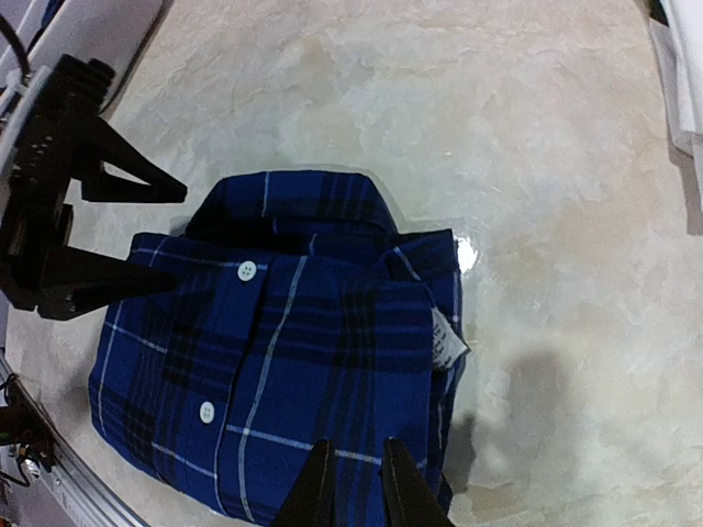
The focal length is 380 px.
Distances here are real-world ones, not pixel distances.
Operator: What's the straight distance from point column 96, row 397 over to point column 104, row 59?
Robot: 402 millimeters
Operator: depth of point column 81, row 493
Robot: 338 millimeters
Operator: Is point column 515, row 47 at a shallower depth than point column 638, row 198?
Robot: Nope
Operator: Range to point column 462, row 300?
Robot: 216 millimeters
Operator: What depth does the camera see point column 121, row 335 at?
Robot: 238 millimeters
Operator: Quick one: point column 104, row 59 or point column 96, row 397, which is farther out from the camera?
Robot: Point column 104, row 59
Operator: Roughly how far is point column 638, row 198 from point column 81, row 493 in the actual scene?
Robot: 656 millimeters
